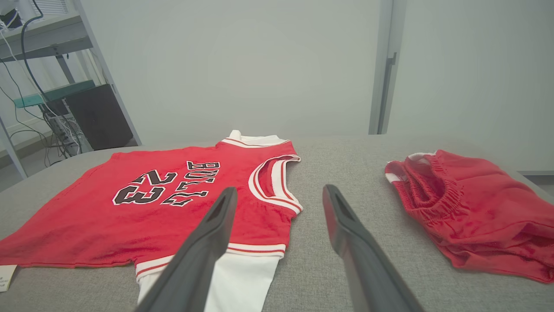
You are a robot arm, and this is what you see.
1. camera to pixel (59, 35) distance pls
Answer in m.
~0.756 m
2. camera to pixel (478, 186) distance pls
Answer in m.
~0.239 m
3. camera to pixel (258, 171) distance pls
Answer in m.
~0.345 m
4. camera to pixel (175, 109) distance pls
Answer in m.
~0.791 m
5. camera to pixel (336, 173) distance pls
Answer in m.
~0.339 m
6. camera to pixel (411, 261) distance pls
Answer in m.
~0.202 m
